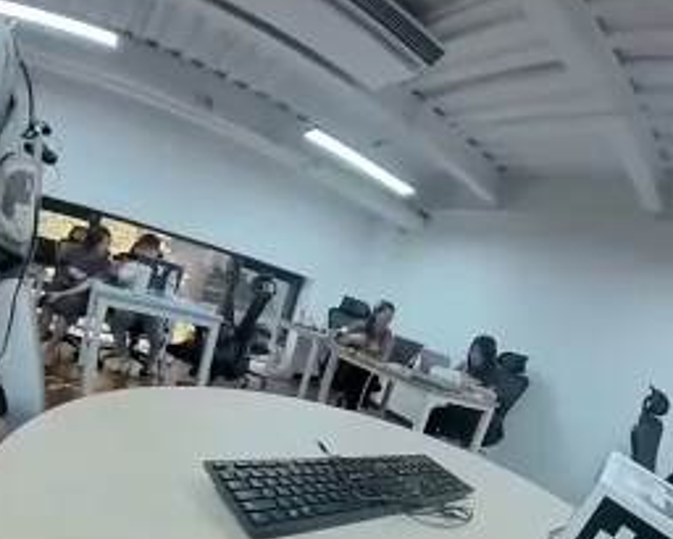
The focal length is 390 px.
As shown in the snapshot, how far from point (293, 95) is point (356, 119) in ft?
2.202

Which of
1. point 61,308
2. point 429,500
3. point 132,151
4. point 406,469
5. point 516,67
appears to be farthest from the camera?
point 132,151

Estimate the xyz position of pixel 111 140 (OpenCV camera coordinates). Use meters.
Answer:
(-2.269, -1.427, 4.079)

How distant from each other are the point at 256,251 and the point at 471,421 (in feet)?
10.768

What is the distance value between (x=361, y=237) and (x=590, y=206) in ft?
9.994

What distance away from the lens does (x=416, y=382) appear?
232.7cm

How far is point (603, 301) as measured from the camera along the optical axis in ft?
9.771

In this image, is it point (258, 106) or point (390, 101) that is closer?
point (390, 101)

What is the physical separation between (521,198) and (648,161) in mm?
1550

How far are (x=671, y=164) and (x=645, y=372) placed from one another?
1.672 meters

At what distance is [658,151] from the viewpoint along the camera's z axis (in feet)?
8.476

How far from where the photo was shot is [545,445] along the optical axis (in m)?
2.840

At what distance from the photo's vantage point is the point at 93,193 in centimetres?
402.3

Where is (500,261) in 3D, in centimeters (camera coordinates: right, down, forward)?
(164.9, -14.4, 395.7)

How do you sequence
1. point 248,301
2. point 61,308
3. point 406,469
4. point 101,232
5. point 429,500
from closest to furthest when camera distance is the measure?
point 429,500, point 406,469, point 61,308, point 101,232, point 248,301

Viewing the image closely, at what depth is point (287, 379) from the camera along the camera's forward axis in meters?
4.930

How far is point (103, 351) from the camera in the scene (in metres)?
3.618

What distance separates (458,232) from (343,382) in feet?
7.468

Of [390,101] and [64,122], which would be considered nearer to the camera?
[390,101]

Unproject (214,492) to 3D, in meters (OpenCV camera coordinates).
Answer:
(-0.145, 0.238, 0.388)

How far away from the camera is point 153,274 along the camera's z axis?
2980 millimetres

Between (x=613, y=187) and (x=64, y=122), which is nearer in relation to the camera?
(x=613, y=187)

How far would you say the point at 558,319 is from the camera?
3.235m
